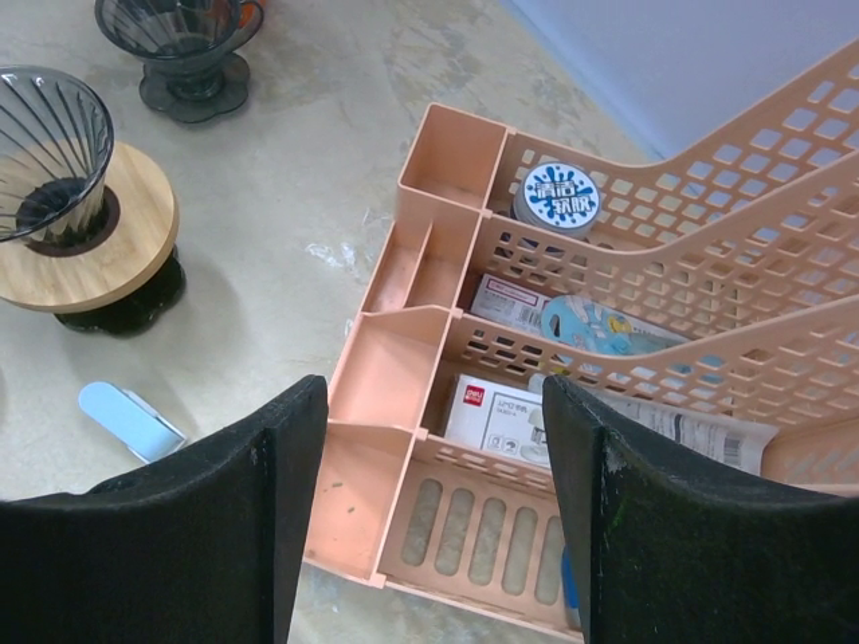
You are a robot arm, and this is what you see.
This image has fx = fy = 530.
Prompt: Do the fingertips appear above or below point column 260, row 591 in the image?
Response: above

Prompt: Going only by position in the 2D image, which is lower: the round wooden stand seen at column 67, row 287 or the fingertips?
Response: the fingertips

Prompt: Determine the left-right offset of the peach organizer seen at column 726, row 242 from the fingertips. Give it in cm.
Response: 18.4 centimeters to the right

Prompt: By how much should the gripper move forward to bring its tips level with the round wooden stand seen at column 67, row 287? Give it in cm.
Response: 12.5 centimeters

